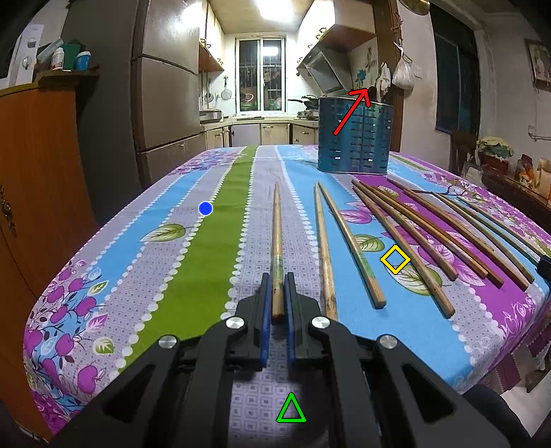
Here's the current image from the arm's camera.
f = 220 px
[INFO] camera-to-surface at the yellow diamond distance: 15.8 cm.
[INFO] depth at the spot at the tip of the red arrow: 158.8 cm.
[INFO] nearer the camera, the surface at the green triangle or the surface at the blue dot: The surface at the green triangle.
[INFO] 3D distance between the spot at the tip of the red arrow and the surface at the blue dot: 201.4 cm.
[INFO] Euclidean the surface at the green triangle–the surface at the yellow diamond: 13.8 cm.
